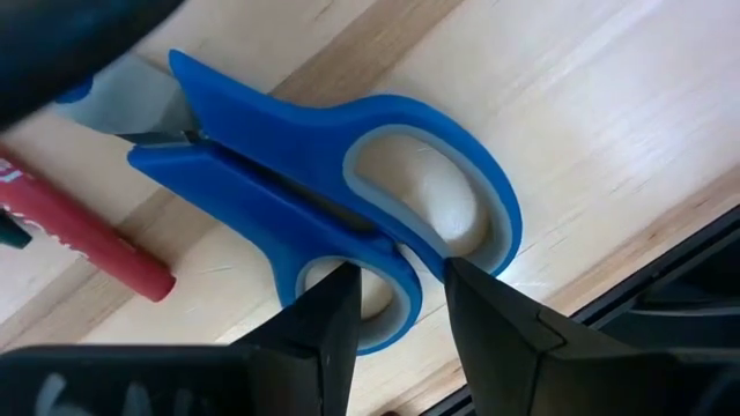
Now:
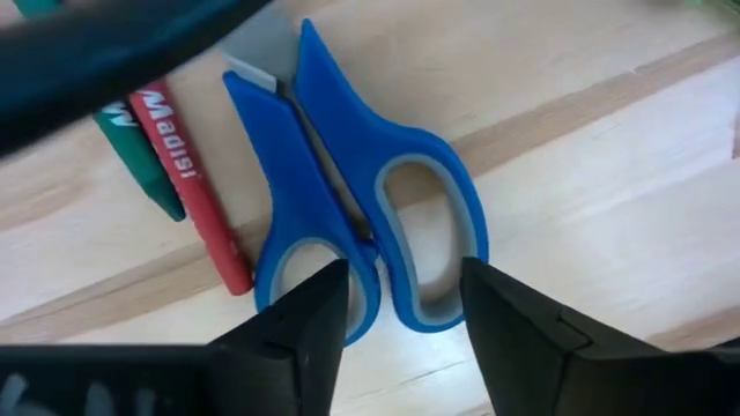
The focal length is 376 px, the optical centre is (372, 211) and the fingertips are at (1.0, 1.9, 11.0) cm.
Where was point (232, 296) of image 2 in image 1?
[155, 302]
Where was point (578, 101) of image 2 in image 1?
out of view
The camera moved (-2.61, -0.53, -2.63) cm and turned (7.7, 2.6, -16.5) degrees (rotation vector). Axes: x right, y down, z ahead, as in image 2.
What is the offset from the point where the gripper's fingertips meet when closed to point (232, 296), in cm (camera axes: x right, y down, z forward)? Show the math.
In image 1: (155, 302)
Lens distortion: small
With the camera's turn undone = (155, 302) rotated by (-7.7, -2.6, 16.5) degrees = (99, 287)
Shift in x = 99 − 232 = -133 px
Pixels from centre = 99 − 372 = -273 px
Depth = (focal length × move right − pixels from centre × move ahead) ÷ shift = (376 × (-2.61) − (-273) × (-2.63)) ÷ (-133) = (-981.36 − 717.99) ÷ (-133) = -1699.35 ÷ (-133) = 12.8 cm
Right of the camera = (x − centre x) × depth ÷ focal length = (232 − 372) × 12.8 ÷ 376 = -4.8 cm
Down from the camera = (y − centre y) × depth ÷ focal length = (296 − 211) × 12.8 ÷ 376 = 2.9 cm
From the fingertips = (right, down, depth) − fingertips = (-4.8, 2.9, 12.8) − (1.0, 1.9, 11.0) = (-5.8, 1.0, 1.8) cm
Is that point where the fingertips would close? no
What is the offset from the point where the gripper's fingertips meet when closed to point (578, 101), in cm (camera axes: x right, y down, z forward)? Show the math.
In image 1: out of view, so can't triangulate
Depth by eye ≈ 10.9 cm
Right of the camera = (x − centre x) × depth ÷ focal length = (578 − 372) × 10.9 ÷ 376 = 6.0 cm
Down from the camera = (y − centre y) × depth ÷ focal length = (101 − 211) × 10.9 ÷ 376 = -3.2 cm
From the fingertips = (right, down, depth) − fingertips = (6.0, -3.2, 10.9) − (1.0, 1.9, 11.0) = (5.0, -5.1, -0.1) cm
Is that point where the fingertips would close? no
